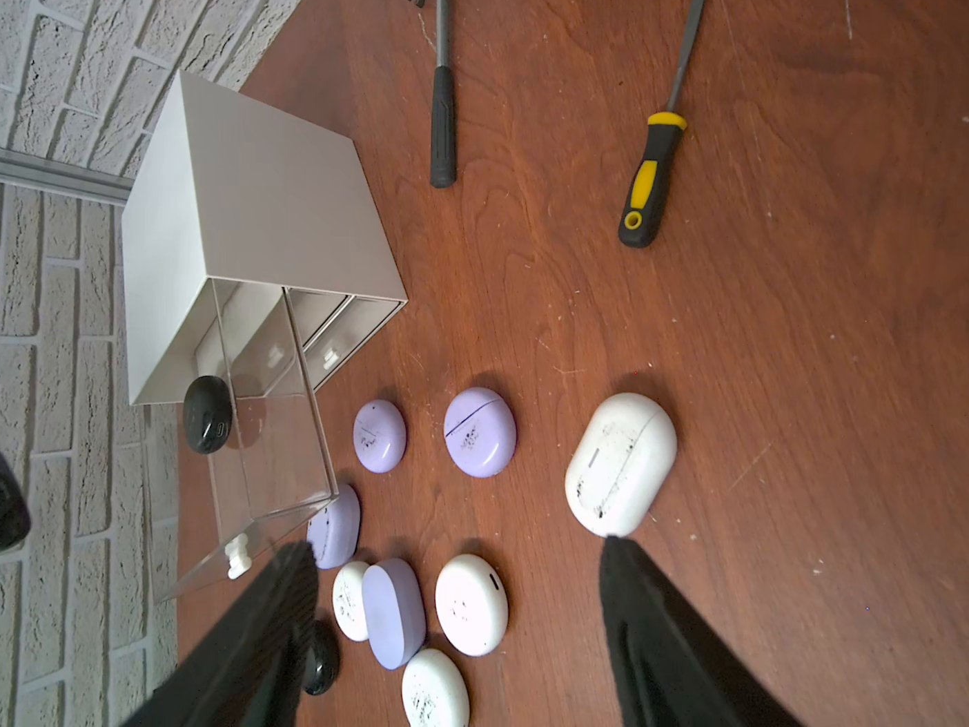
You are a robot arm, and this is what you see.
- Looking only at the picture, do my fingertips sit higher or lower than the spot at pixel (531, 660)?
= higher
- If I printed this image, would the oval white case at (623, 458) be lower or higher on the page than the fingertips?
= higher
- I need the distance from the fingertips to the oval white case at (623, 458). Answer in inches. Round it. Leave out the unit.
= 5
